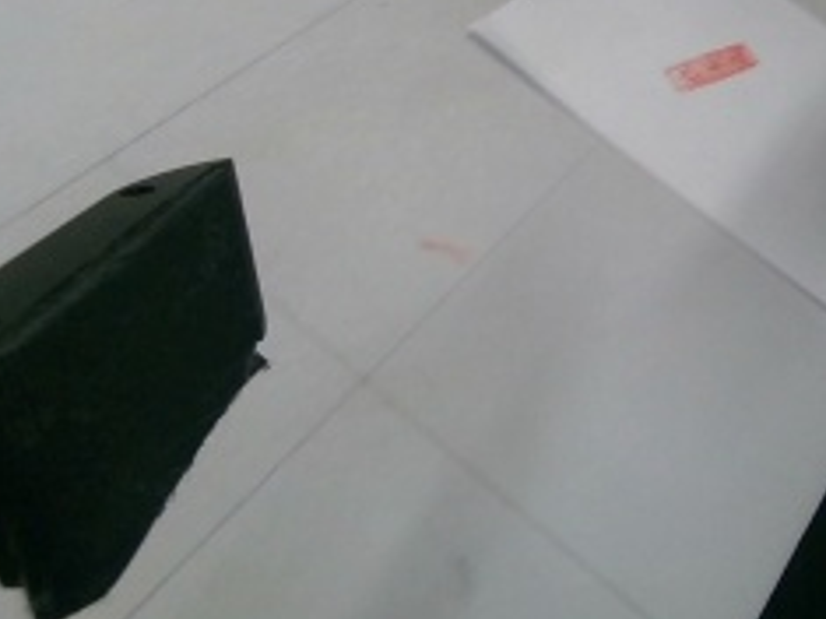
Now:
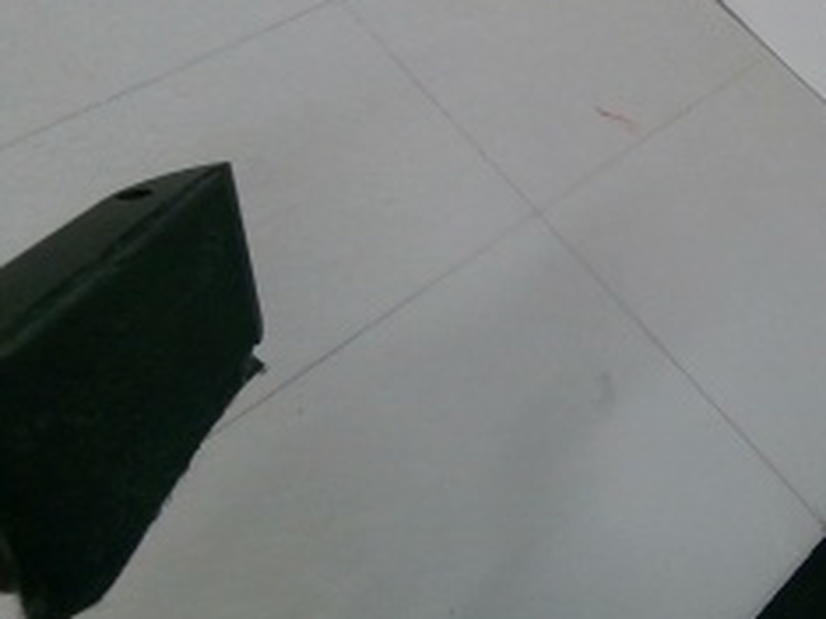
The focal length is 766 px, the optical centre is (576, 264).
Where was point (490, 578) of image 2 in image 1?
out of view
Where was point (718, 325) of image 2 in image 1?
[580, 469]
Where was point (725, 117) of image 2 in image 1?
[562, 224]
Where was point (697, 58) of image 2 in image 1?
[524, 160]
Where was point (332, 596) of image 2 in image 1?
out of view
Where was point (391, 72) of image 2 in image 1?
hidden
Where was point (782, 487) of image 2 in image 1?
out of view
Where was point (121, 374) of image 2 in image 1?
on the gripper
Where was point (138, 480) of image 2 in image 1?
on the gripper
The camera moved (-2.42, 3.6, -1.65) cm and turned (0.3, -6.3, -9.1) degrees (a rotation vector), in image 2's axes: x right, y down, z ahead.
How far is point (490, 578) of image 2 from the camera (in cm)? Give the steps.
Match in image 1: out of view, so can't triangulate
Depth by eye ≈ 16.3 cm
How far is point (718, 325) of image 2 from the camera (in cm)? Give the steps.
Match in image 1: (580, 469)
Lens distortion: small
Without the rotation = (580, 469) rotated by (-0.3, 6.3, 9.1) degrees = (631, 479)
Disparity in y = 479 - 325 = 154 px
Pixels from centre = 479 - 264 = 215 px
Depth = (focal length · move down - pixels from centre · move ahead) / disparity = (766 · 3.6 - 215 · (-1.65)) / 154 = (2757.6 - (-354.75)) / 154 = 3112.35 / 154 = 20.2 cm
